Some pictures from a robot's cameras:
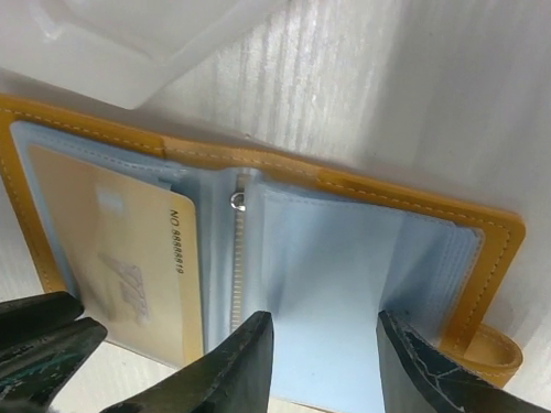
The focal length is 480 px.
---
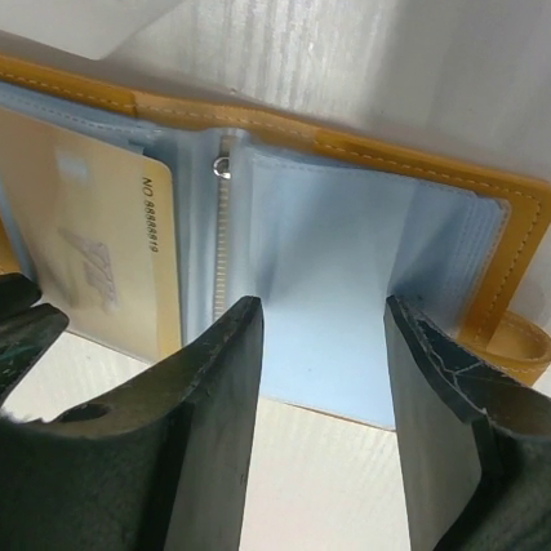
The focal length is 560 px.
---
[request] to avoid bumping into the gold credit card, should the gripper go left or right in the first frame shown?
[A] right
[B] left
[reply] [A] right
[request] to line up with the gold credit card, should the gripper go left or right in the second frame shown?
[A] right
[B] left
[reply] [B] left
